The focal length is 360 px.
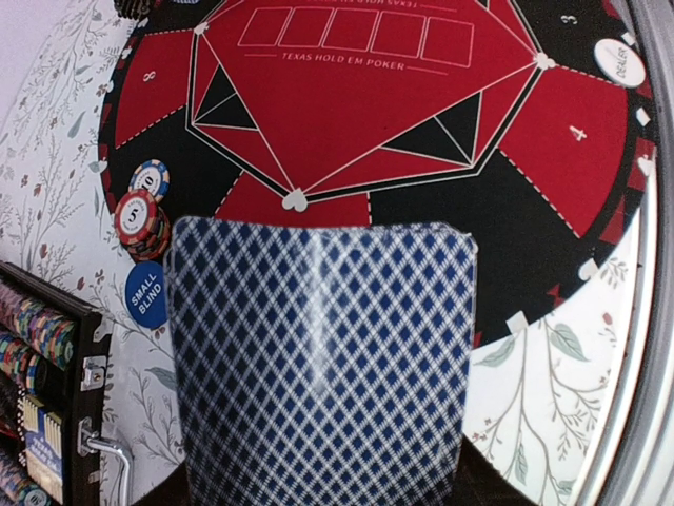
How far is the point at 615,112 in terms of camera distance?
191 mm

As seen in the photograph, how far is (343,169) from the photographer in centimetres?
22.2

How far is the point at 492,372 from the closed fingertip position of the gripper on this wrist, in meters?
0.13

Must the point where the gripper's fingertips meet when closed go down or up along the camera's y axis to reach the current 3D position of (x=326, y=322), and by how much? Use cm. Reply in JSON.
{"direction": "up", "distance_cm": 3.8}

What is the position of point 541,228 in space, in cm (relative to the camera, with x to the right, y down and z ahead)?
(12.5, -1.2, 19.2)

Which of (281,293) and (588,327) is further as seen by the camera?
(588,327)

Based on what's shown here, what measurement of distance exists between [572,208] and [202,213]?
0.24 m

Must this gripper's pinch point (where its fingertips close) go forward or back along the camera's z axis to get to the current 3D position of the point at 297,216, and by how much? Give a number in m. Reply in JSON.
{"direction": "forward", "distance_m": 0.129}

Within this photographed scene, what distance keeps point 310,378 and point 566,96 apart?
0.830 feet

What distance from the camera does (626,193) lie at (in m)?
0.18

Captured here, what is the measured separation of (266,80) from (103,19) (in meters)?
0.30

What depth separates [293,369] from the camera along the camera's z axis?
0.06 m

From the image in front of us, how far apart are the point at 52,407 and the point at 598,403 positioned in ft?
1.33

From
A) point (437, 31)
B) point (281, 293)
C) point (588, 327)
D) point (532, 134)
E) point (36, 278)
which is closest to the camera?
point (281, 293)

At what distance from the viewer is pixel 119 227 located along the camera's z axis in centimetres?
22.2

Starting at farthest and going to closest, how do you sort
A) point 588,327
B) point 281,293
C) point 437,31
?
point 437,31, point 588,327, point 281,293

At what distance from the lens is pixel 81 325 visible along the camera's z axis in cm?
20.8

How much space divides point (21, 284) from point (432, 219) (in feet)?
1.11

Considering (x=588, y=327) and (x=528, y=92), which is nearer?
(x=588, y=327)

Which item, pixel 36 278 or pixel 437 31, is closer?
pixel 437 31

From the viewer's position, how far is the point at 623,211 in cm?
18.1

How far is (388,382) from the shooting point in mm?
64

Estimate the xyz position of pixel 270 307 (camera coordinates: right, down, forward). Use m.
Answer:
(-0.011, 0.011, 0.063)

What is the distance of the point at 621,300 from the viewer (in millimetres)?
175

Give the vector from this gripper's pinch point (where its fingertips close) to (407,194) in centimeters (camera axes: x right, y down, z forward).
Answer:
(4.3, -8.4, 11.8)

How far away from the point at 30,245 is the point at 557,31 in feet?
1.71

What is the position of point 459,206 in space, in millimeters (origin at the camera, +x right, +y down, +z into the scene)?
(75, -25, 204)
